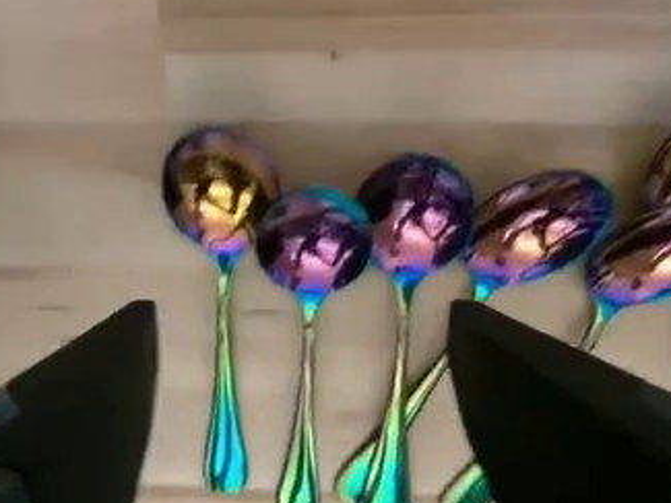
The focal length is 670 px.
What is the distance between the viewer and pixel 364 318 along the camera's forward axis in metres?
0.200

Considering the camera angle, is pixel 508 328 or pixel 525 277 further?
pixel 525 277

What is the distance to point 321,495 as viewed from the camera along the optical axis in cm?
23.5

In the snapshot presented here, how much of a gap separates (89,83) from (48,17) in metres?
0.018

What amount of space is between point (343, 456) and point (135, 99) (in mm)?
135

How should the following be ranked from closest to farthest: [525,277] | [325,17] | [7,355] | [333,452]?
[325,17] < [525,277] < [7,355] < [333,452]

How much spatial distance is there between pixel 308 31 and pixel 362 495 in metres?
0.156

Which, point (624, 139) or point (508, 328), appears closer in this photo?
point (508, 328)

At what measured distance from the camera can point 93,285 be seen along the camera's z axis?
19.1cm

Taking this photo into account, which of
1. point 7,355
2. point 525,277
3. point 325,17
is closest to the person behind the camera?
point 325,17

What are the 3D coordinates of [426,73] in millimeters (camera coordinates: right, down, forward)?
(22, -44, 165)

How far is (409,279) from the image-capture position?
0.185 m

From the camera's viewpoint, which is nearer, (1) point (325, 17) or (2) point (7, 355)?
(1) point (325, 17)

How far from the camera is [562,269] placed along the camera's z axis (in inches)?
7.14

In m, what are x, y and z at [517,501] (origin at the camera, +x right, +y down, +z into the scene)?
(0.023, 0.032, 0.091)

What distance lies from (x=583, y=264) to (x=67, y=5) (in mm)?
151

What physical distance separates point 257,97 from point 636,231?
0.099 m

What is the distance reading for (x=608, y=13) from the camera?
0.161 m

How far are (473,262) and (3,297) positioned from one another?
0.447 feet

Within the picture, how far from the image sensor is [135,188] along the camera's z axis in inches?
6.93

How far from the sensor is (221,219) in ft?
0.553

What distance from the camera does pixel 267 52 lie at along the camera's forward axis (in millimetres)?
160

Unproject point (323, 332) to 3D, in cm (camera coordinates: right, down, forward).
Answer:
(-0.4, 2.4, 20.2)
